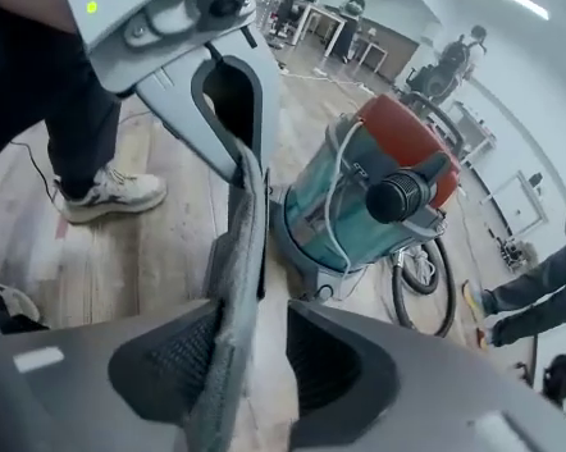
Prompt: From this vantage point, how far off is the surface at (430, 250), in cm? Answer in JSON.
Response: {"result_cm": 83.9}

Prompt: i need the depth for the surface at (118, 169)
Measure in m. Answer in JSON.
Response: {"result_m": 0.442}

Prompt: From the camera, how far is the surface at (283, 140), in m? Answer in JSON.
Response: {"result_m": 0.841}

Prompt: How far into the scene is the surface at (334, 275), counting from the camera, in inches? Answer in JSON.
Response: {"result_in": 18.1}

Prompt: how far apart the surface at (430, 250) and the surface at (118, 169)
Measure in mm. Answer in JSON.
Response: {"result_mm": 1302}

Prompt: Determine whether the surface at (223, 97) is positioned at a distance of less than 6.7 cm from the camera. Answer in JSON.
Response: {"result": false}

